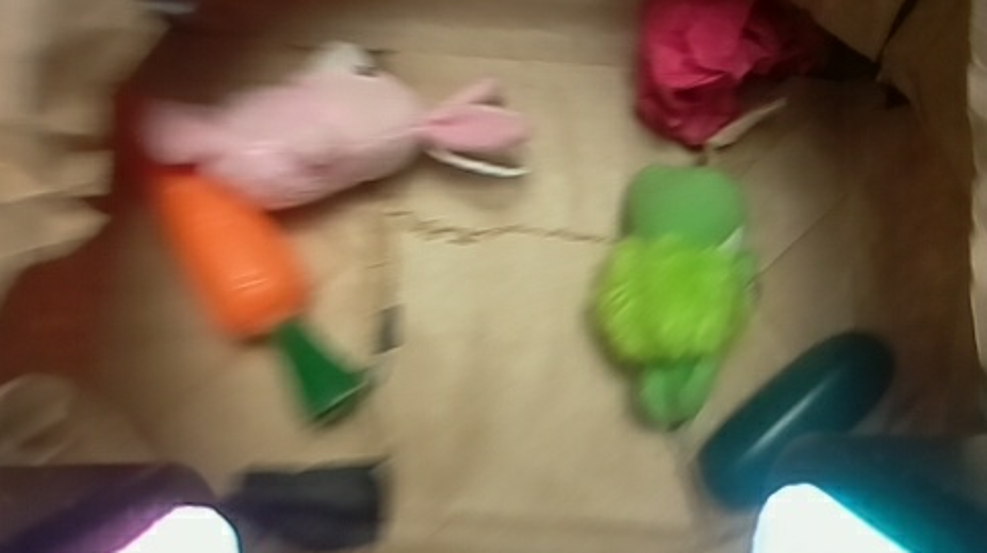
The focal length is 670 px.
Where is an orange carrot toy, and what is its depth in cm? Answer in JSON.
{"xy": [243, 269], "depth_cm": 20.1}
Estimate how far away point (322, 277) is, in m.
0.219
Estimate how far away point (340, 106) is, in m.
0.198
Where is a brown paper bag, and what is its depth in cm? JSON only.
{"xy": [31, 137], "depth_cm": 13.6}
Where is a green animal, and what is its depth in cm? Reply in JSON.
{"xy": [672, 289], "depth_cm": 18.9}
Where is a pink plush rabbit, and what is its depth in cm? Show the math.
Location: (324, 129)
Endpoints: (152, 157), (495, 89)
Size in pixels = √((495 − 152)² + (157 − 89)²) = 350 px
Physical size ≈ 10.7 cm
Depth = focal length × physical size ÷ size in pixels = 670 × 10.7 ÷ 350 = 20.5 cm
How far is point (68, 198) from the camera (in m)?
0.142
